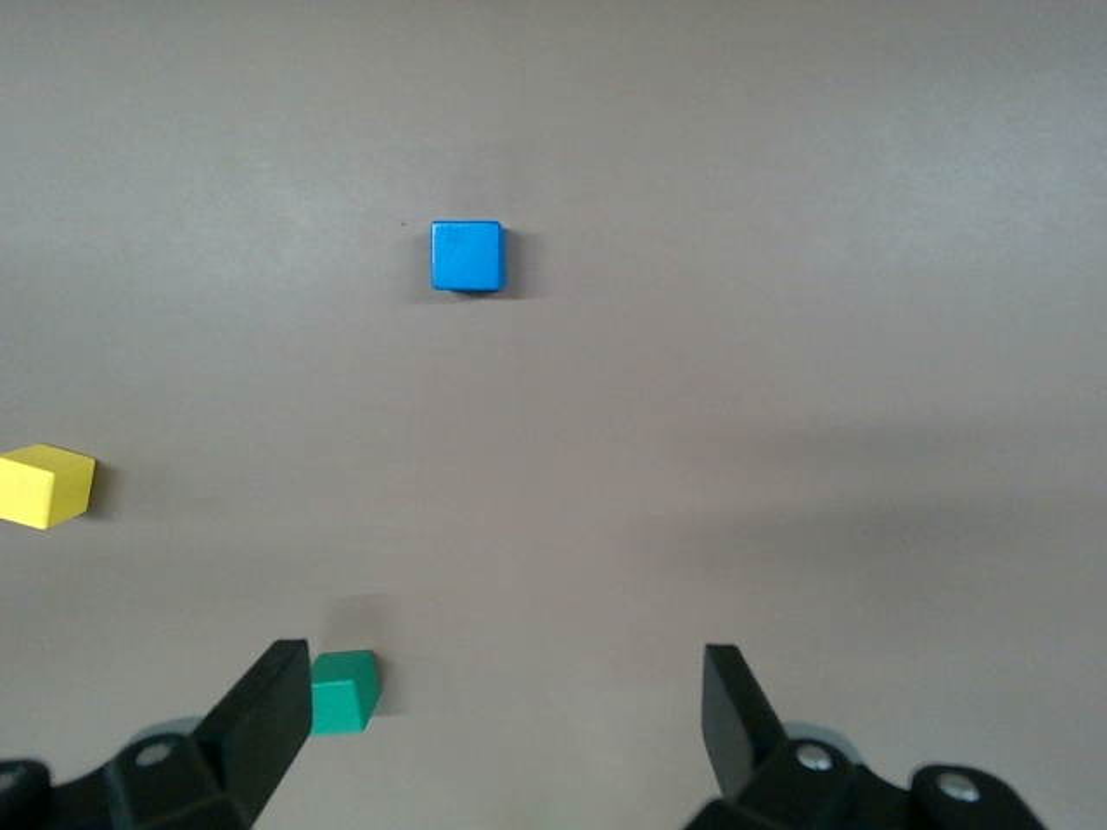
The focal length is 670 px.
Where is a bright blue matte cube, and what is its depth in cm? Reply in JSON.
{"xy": [467, 246], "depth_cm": 48.1}
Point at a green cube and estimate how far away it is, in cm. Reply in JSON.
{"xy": [343, 675], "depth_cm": 56.0}
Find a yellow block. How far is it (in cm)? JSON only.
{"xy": [44, 479], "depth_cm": 51.8}
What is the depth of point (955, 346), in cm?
53.8
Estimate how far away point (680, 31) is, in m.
0.50
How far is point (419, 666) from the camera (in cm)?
59.8
